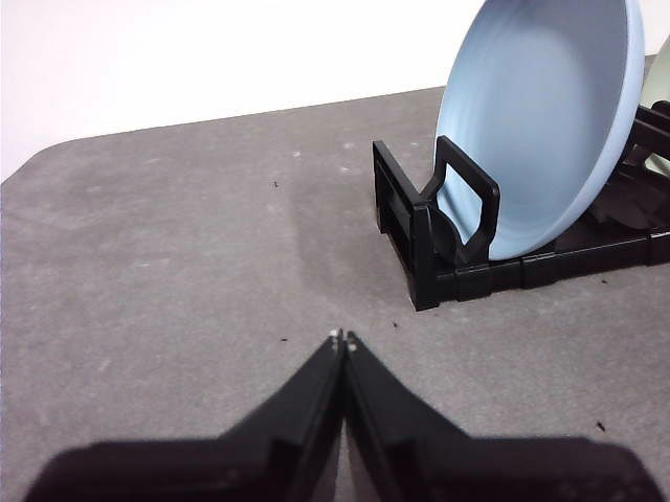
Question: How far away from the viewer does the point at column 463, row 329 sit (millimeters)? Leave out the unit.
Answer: 299

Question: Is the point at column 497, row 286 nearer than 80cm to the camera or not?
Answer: Yes

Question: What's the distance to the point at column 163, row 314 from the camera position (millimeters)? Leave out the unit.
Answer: 341

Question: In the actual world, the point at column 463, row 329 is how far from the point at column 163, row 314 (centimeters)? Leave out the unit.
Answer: 20.8

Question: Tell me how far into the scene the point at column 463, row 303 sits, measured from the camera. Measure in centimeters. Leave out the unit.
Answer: 32.1

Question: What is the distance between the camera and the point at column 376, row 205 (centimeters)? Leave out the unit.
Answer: 41.4

